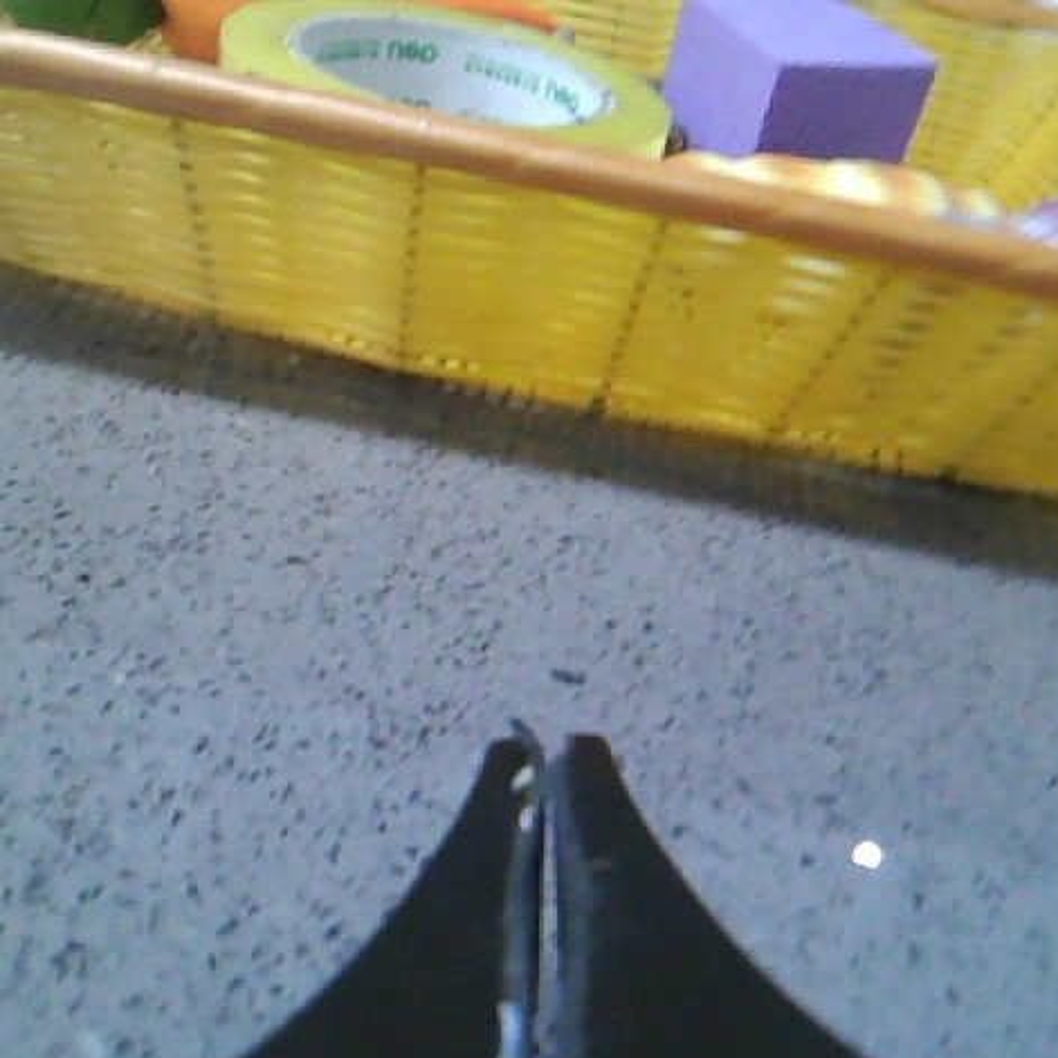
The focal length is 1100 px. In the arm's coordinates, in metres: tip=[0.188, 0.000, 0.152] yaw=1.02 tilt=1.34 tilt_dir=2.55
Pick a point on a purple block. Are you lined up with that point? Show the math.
Purple block: at (796, 79)
Going straight down, the gripper lands at: (495, 1049)
Error right in the picture ~ 0.075 m
Error up in the picture ~ 0.268 m
Picture right, in the arm's axes = (cos(yaw), sin(yaw)) = (cos(1.02), sin(1.02)) = (0.523, 0.852)
Picture up, in the arm's axes = (-sin(yaw), cos(yaw)) = (-0.852, 0.523)
Move = error right * picture right + error up * picture up = 0.075 * (0.523, 0.852) + 0.268 * (-0.852, 0.523) = (-0.189, 0.204) m
New position = tip + move = (0.188, 0.000) + (-0.189, 0.204) = (-0.001, 0.204) m
Distance to move = sqrt((-0.189)**2 + 0.204**2) = 0.278 m
Lined up (within 0.02 m)? 0.278 >= 0.02, so no
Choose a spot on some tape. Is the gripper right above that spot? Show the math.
Tape: at (450, 70)
Going straight down, the gripper lands at: (495, 1049)
Error right in the picture ~ -0.026 m
Error up in the picture ~ 0.251 m
Picture right, in the arm's axes = (cos(yaw), sin(yaw)) = (cos(1.02), sin(1.02)) = (0.523, 0.852)
Picture up, in the arm's axes = (-sin(yaw), cos(yaw)) = (-0.852, 0.523)
Move = error right * picture right + error up * picture up = -0.026 * (0.523, 0.852) + 0.251 * (-0.852, 0.523) = (-0.227, 0.109) m
New position = tip + move = (0.188, 0.000) + (-0.227, 0.109) = (-0.039, 0.109) m
Distance to move = sqrt((-0.227)**2 + 0.109**2) = 0.252 m
Lined up (within 0.02 m)? 0.252 >= 0.02, so no
